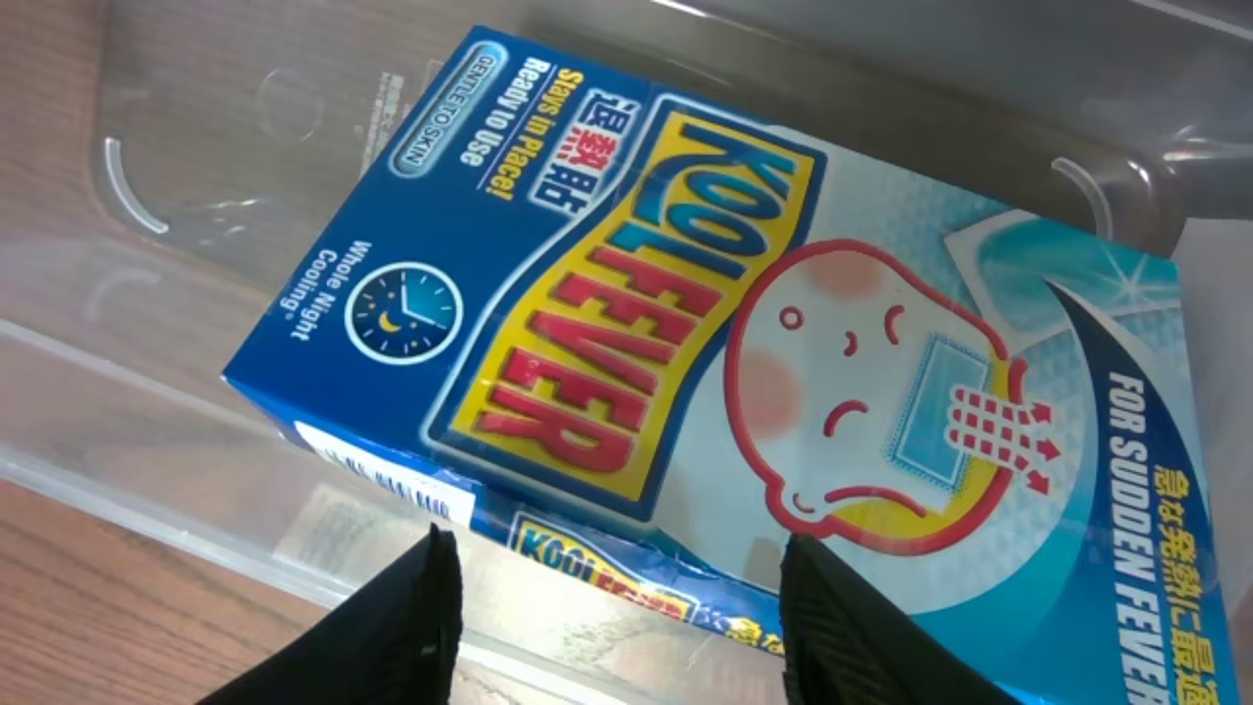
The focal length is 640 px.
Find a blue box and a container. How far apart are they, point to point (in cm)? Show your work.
Blue box: pixel (672, 339), depth ≈ 12.8 cm
Container: pixel (202, 114), depth ≈ 18.6 cm
Gap across the image ≈ 15.0 cm
Depth gap = 18.6 − 12.8 = 5.8 cm
Distance = √(gap across the image² + depth gap²) = √(15.0² + 5.8²) = 16.1 cm
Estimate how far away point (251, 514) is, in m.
0.214
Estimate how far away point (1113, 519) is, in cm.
12.1
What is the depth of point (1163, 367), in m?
0.135
